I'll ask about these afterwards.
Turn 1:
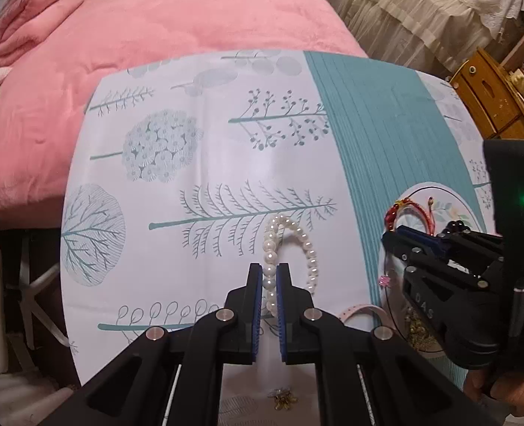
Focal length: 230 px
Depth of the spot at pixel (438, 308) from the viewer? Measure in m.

0.081

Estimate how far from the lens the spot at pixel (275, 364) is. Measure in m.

0.156

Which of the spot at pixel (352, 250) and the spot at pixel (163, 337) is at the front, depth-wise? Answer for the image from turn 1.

spot at pixel (163, 337)

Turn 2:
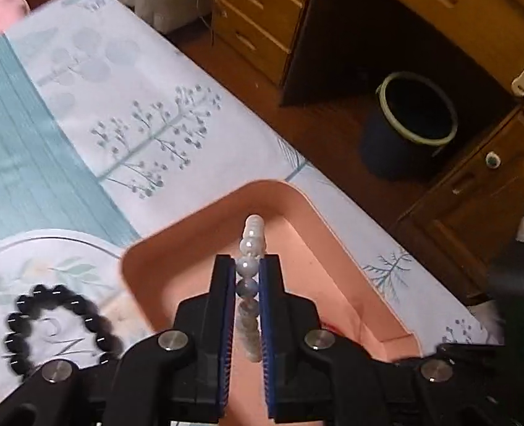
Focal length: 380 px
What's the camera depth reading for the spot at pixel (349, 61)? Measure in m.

1.162

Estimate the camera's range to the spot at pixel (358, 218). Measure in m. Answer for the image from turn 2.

0.308

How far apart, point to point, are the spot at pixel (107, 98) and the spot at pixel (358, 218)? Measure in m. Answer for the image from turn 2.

0.245

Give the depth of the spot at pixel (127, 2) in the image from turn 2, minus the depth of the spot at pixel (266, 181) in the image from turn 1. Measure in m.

0.934

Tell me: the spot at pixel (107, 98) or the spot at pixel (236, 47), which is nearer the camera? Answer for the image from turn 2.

spot at pixel (107, 98)

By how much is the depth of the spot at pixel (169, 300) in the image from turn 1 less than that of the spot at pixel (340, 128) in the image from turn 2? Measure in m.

1.013

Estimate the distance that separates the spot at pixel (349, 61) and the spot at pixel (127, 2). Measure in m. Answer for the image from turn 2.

0.810

